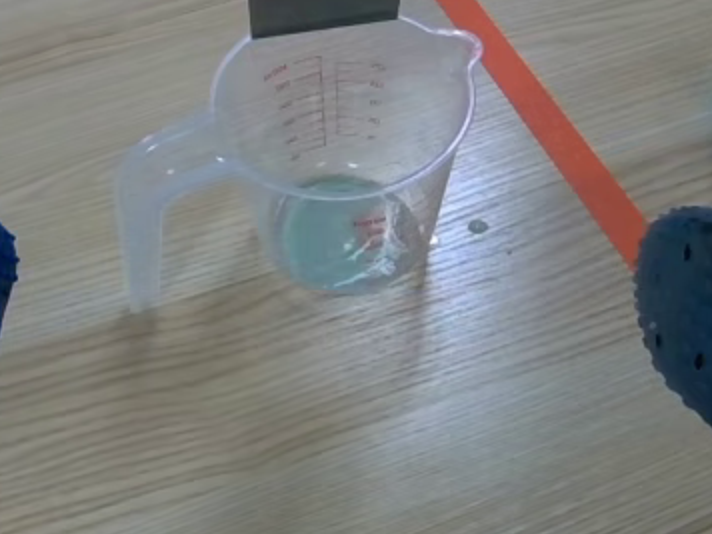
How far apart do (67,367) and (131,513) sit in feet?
0.219

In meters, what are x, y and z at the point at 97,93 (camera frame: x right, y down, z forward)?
(-0.134, -0.090, 0.391)

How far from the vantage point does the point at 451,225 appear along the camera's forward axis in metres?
0.352

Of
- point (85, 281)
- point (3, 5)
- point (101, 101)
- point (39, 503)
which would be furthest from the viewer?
point (3, 5)

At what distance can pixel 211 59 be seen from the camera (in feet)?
1.330

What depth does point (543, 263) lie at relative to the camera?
0.342 meters

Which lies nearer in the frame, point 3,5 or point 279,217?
point 279,217

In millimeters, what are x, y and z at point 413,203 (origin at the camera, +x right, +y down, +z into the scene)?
(20, -23, 281)

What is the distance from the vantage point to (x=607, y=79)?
1.311ft

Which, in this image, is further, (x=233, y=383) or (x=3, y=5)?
(x=3, y=5)

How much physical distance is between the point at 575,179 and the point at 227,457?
0.197 meters

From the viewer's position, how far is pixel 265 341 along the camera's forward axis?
321 millimetres

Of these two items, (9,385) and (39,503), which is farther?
(9,385)

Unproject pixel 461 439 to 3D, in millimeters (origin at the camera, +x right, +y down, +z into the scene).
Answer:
(38, 63, 302)

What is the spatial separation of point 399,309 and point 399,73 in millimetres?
96

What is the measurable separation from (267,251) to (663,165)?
0.185 metres

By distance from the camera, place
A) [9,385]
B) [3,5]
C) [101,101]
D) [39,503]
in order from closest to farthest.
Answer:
1. [39,503]
2. [9,385]
3. [101,101]
4. [3,5]

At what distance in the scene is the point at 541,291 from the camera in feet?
1.099

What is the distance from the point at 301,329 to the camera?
0.324 metres

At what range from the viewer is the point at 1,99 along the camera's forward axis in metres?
0.389

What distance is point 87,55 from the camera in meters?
0.407

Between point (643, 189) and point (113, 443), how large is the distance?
251 mm
